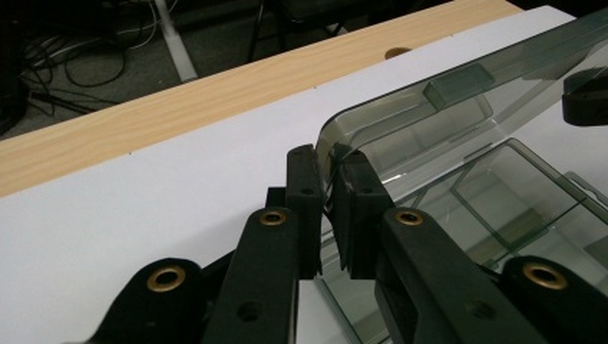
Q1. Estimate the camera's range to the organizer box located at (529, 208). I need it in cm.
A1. The camera is 26.0 cm from the organizer box located at (529, 208).

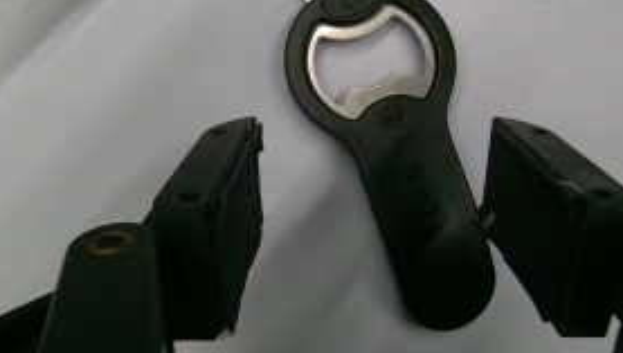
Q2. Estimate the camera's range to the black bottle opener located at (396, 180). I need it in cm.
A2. The camera is 12.6 cm from the black bottle opener located at (396, 180).

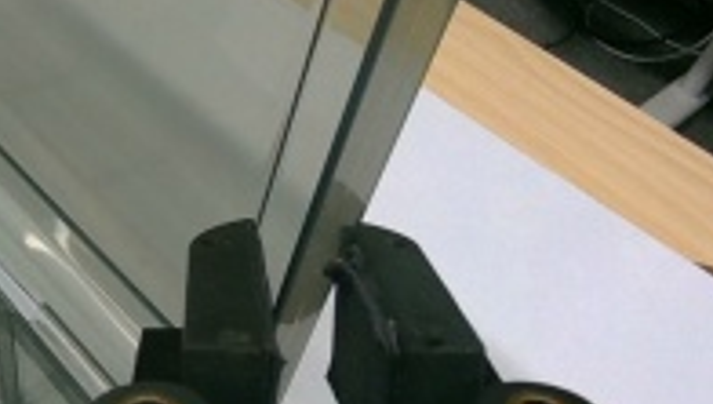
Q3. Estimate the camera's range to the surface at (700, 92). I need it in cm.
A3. The camera is 152.2 cm from the surface at (700, 92).

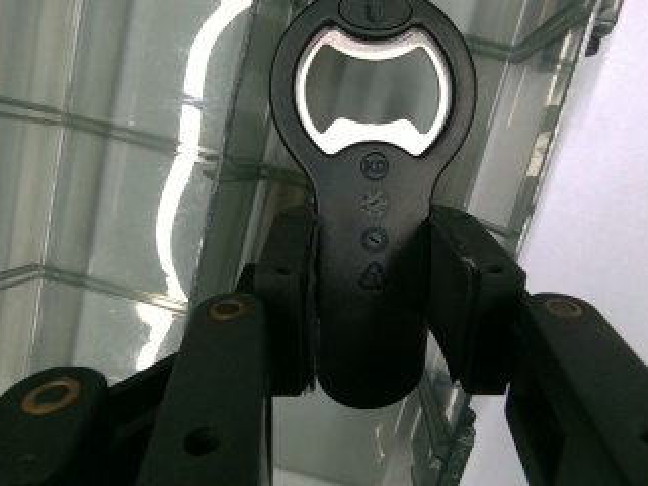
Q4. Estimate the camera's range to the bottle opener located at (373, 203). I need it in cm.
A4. The camera is 9.0 cm from the bottle opener located at (373, 203).

